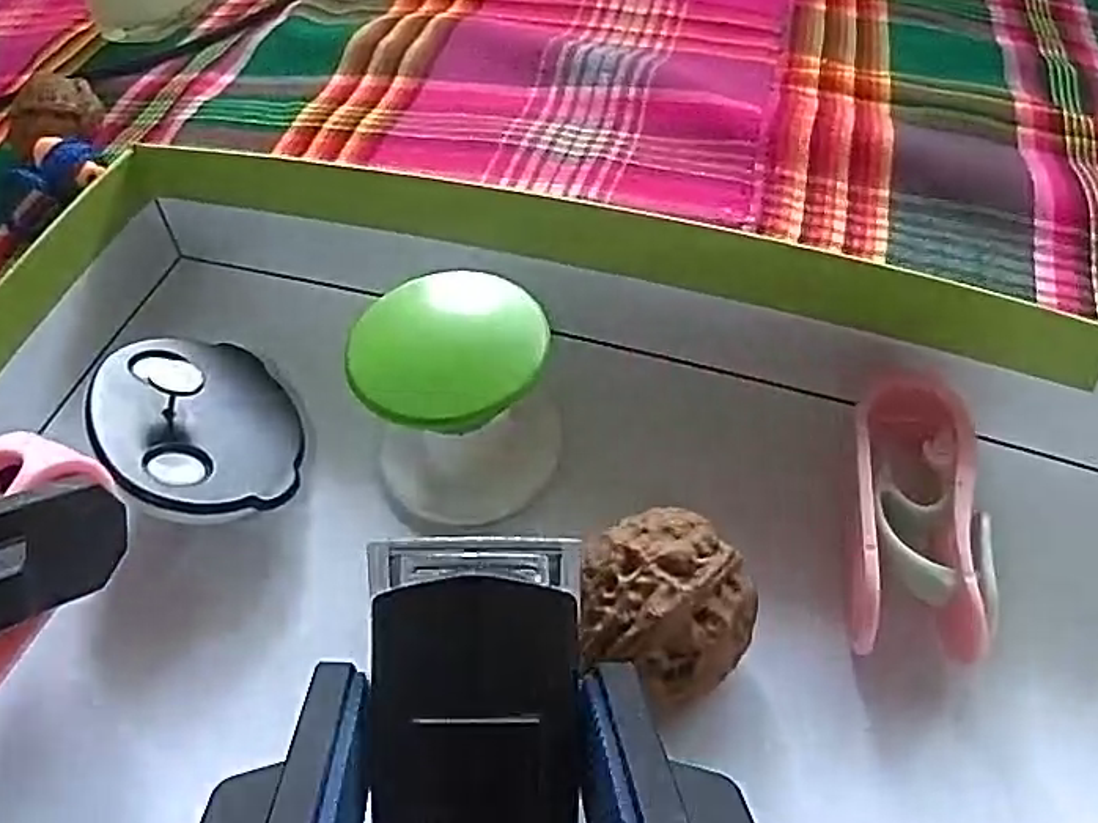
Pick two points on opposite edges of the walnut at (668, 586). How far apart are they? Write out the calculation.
Physical size ≈ 2.8 cm
Edges: (668, 507), (668, 704)
Size in the image = 704 − 507 = 197 px
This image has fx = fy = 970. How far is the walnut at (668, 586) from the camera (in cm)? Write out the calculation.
Distance from the camera = focal length × physical size / size in the image = 970 × 2.8 / 197 = 13.8 cm
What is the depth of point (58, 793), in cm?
14.9
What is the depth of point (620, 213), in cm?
16.3
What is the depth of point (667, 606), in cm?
13.0
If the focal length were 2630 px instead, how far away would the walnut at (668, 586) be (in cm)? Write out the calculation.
Distance from the camera = focal length × physical size / size in the image = 2630 × 2.8 / 197 = 37.4 cm
